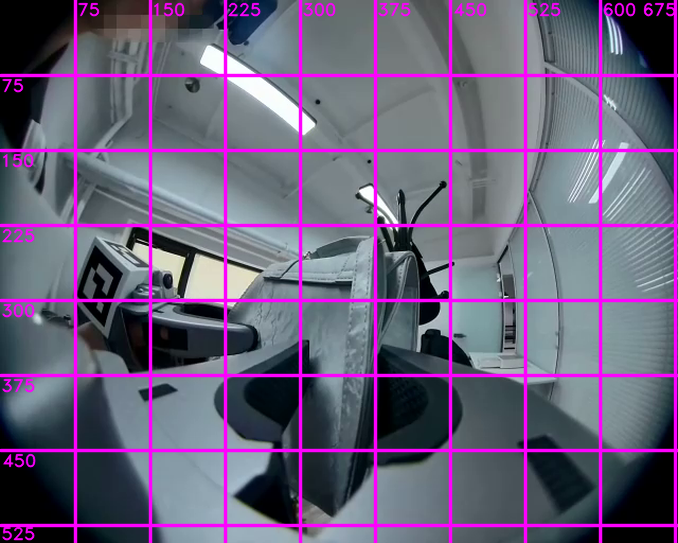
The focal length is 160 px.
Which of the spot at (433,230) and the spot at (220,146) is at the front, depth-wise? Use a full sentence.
Of the spot at (433,230) and the spot at (220,146), nearest the camera position is the spot at (220,146).
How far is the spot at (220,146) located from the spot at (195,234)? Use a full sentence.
The distance from the spot at (220,146) to the spot at (195,234) is 1.42 m.
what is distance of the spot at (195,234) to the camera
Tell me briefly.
The spot at (195,234) is at a depth of 1.72 m.
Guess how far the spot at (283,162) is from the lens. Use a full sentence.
The distance between the lens and the spot at (283,162) is 2.19 m.
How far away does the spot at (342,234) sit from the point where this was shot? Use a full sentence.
The spot at (342,234) has a depth from the camera of 3.65 m.
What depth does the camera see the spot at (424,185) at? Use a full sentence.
As far as I can tell, the spot at (424,185) is 2.36 m from the camera.
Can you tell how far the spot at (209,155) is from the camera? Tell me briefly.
The depth of the spot at (209,155) is 1.71 m.
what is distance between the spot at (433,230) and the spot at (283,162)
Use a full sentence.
The distance from the spot at (433,230) to the spot at (283,162) is 3.29 m.
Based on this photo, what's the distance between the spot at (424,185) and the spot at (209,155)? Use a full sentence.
The distance of the spot at (424,185) from the spot at (209,155) is about 3.48 m.
